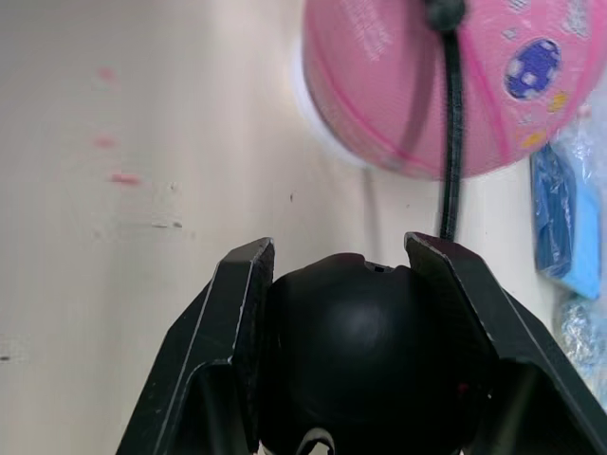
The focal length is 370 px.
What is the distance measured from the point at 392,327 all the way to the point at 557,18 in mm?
173

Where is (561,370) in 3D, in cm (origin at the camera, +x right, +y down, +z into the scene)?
(4.0, 2.3, 5.7)

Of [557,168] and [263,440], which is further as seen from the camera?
[557,168]

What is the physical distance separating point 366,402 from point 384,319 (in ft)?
0.05

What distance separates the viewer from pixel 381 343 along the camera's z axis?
0.07m

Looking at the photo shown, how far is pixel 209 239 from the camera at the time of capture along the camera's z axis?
21.7cm

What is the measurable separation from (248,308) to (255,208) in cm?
17.6

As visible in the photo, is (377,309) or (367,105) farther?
(367,105)

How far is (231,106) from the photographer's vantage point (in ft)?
0.81

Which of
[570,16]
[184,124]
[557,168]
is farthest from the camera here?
[557,168]

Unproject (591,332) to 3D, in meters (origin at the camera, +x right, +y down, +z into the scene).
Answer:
(0.353, 0.133, 0.444)

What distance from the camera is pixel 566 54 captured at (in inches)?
6.78

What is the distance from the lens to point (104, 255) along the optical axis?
0.18 m

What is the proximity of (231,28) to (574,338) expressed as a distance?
499 mm

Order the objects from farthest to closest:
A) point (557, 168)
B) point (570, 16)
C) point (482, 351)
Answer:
1. point (557, 168)
2. point (570, 16)
3. point (482, 351)

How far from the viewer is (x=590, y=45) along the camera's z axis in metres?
0.17

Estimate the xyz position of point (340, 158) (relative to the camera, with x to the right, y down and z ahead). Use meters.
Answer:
(0.030, -0.052, 0.297)

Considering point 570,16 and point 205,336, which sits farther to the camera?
point 570,16

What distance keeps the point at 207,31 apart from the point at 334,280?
0.23 meters

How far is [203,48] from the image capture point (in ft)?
0.80

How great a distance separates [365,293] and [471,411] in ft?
0.10

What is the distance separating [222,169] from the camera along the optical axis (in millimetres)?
233

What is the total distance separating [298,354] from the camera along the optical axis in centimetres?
7.2
